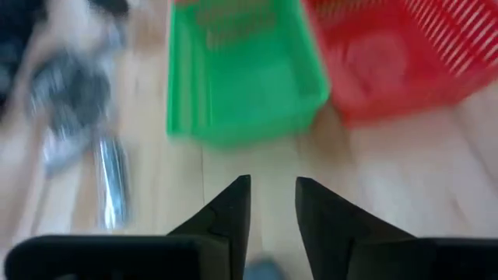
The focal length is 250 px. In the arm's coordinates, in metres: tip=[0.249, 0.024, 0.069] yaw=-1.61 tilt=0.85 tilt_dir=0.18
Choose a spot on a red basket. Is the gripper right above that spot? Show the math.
Red basket: pixel (408, 50)
Where the gripper would land: (292, 217)
Gap right in the picture ≈ 0.111 m
Gap up in the picture ≈ 0.137 m
Picture right, in the arm's axes = (cos(yaw), sin(yaw)) = (cos(-1.61), sin(-1.61)) = (-0.039, -0.999)
Picture up, in the arm's axes = (-sin(yaw), cos(yaw)) = (0.999, -0.039)
Move = gap right · picture right + gap up · picture up = 0.111 · (-0.039, -0.999) + 0.137 · (0.999, -0.039) = (0.133, -0.116) m
Target = tip + move = (0.249, 0.024) + (0.133, -0.116) = (0.382, -0.092) m
Length of the move = √(0.133² + (-0.116)²) = 0.176 m
Lined up (within 0.02 m)? 0.176 ≥ 0.02, so no
